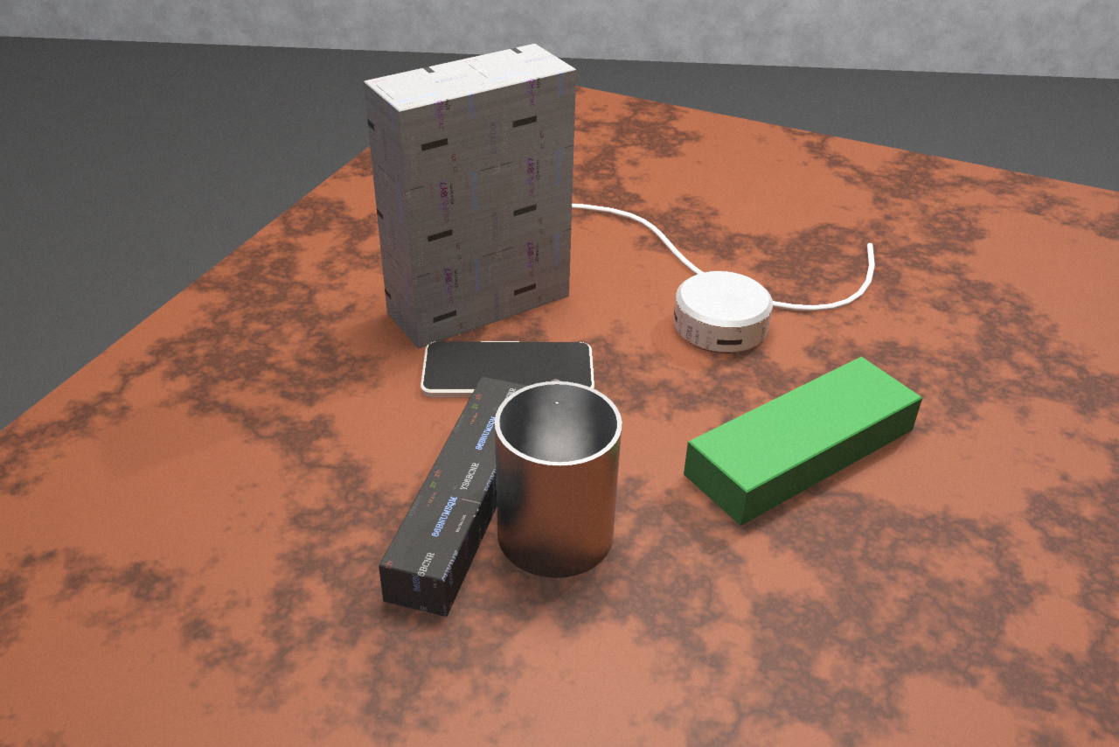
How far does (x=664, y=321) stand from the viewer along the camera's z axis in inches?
37.05

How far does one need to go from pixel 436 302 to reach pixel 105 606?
35.2 centimetres

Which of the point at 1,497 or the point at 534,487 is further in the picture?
the point at 1,497

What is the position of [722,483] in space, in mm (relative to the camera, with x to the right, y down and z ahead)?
(117, 79, 745)

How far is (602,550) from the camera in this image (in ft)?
2.333

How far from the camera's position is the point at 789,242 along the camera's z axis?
1.052 meters

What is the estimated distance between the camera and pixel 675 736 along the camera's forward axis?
61.3 cm

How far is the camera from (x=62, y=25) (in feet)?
10.566

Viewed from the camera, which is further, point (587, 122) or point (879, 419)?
point (587, 122)

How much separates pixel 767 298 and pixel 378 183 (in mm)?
348

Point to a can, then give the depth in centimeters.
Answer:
(722,311), 89.4 centimeters

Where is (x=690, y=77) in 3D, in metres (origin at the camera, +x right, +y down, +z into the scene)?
(0.391, -0.886, 3.109)

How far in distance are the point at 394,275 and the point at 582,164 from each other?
1.193ft

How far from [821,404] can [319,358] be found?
1.372 ft

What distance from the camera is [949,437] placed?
82.5 cm

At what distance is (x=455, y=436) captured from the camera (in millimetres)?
759

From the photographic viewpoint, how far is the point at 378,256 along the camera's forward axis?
1.016 metres

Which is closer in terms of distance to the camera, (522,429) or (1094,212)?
(522,429)
